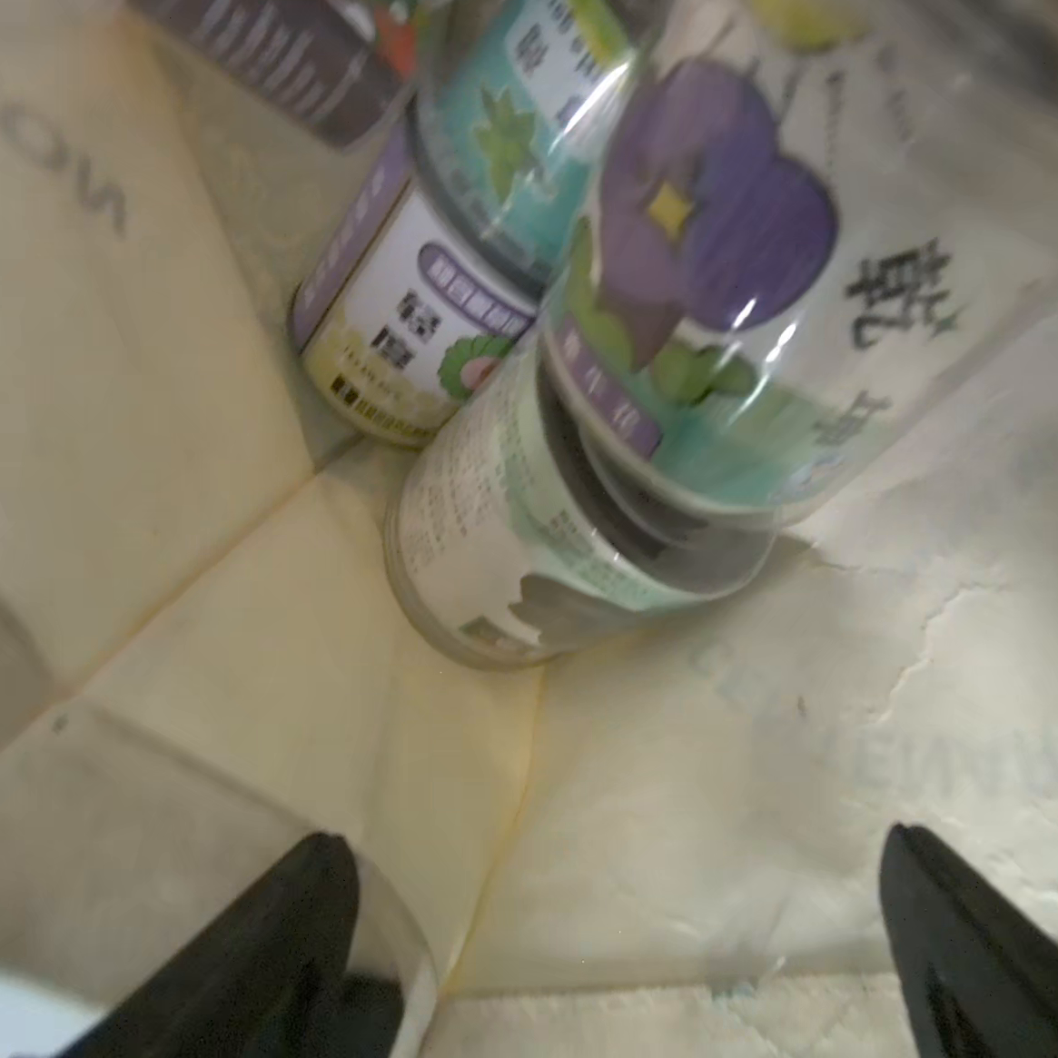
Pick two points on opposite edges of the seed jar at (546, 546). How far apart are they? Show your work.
True size ~ 7.7 cm
Edges: (425, 450), (642, 622)
Size in pixels = sqrt((642 - 425)**2 + (622 - 450)**2) = 277 px
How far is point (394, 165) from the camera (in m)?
0.155
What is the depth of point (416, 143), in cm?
15.0
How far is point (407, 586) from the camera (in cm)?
18.4
